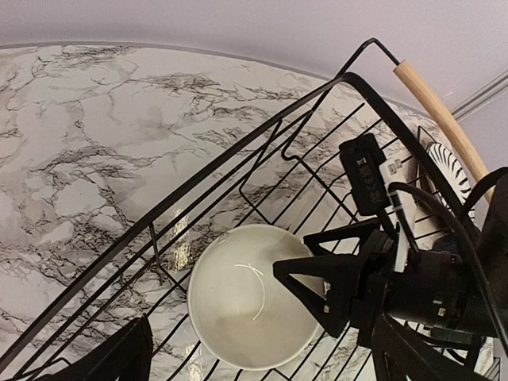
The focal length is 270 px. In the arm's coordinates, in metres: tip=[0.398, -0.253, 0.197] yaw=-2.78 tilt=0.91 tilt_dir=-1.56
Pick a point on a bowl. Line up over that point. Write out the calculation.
Bowl: at (248, 319)
Spot straight below the gripper: (199, 318)
Gap right in the image ≈ 0.051 m
Gap up in the image ≈ -0.002 m
Image right, in the arm's axes = (cos(yaw), sin(yaw)) = (cos(-2.78), sin(-2.78)) = (-0.935, -0.354)
Image up, in the arm's axes = (-sin(yaw), cos(yaw)) = (0.354, -0.935)
Move = gap right * image right + gap up * image up = 0.051 * (-0.935, -0.354) + (-0.002) * (0.354, -0.935) = (-0.048, -0.016) m
New position = tip + move = (0.398, -0.253) + (-0.048, -0.016) = (0.350, -0.269) m
Distance to move = sqrt((-0.048)^2 + (-0.016)^2) = 0.051 m
Lined up to begin with (within 0.02 m)? 0.051 >= 0.02, so no
